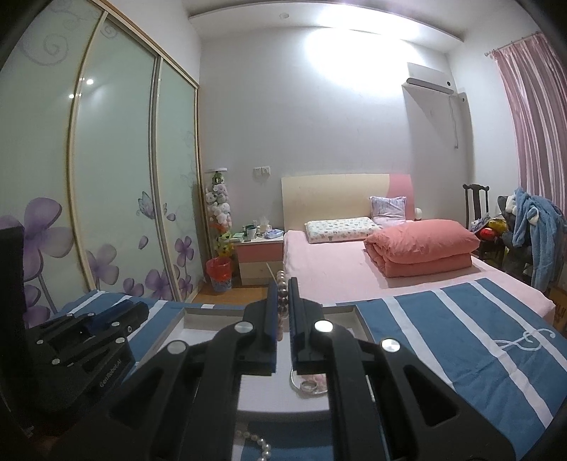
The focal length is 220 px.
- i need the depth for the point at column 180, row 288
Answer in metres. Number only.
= 1.69
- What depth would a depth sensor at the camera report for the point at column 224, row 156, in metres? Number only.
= 2.23
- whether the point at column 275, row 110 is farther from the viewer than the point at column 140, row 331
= Yes.
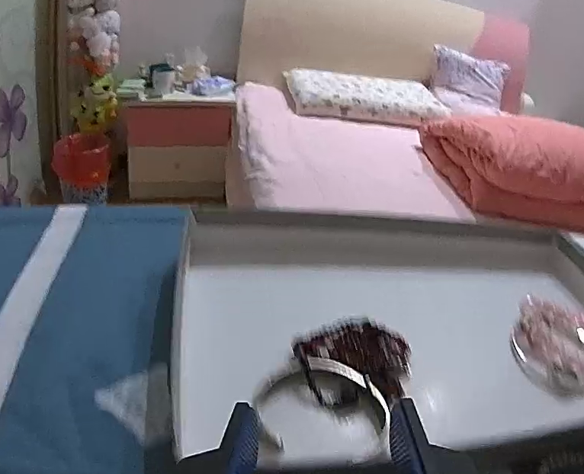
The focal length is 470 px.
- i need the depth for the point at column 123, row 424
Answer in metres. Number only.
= 0.21
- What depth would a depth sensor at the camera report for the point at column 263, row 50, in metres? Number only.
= 2.06
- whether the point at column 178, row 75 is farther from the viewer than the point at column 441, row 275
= Yes.
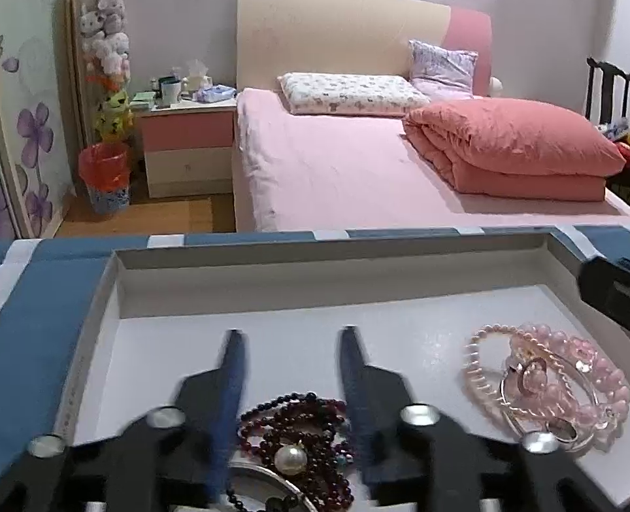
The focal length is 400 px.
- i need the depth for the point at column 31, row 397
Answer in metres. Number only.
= 0.17
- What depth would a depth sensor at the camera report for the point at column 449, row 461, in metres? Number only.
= 0.07
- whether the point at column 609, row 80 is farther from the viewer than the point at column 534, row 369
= Yes.
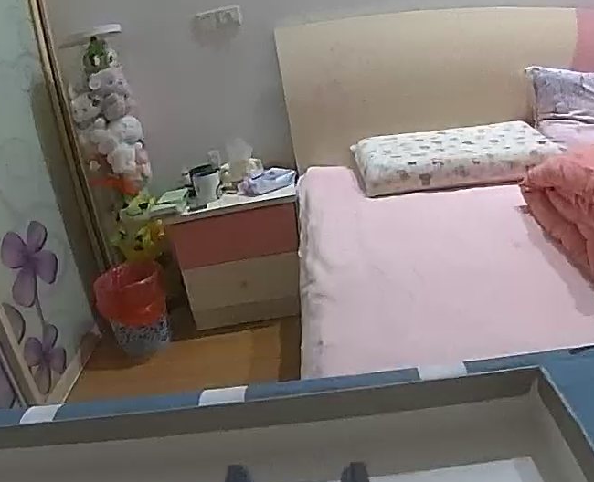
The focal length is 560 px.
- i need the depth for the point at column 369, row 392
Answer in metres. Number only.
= 0.26
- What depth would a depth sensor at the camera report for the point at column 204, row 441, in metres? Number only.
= 0.26
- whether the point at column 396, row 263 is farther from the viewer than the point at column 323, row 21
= No.
